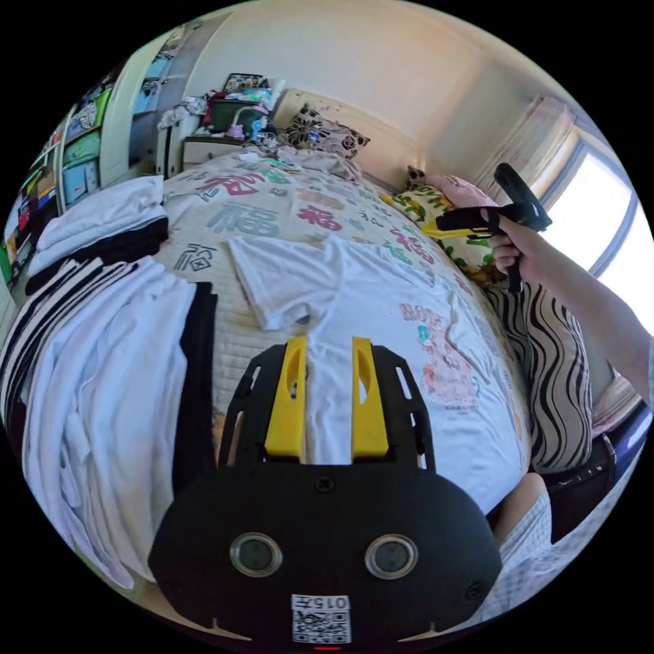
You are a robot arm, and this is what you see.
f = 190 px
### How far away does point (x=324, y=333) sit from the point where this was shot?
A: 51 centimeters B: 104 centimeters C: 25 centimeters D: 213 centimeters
C: 25 centimeters

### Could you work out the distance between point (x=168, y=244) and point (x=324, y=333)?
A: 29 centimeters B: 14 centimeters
A: 29 centimeters

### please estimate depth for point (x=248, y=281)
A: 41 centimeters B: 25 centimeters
B: 25 centimeters

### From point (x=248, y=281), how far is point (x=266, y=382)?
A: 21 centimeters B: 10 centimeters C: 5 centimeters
A: 21 centimeters

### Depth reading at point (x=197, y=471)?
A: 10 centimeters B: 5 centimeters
A: 10 centimeters

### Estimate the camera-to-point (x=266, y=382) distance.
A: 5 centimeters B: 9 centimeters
B: 9 centimeters

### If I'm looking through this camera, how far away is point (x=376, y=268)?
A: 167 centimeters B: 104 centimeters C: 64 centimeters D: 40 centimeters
D: 40 centimeters

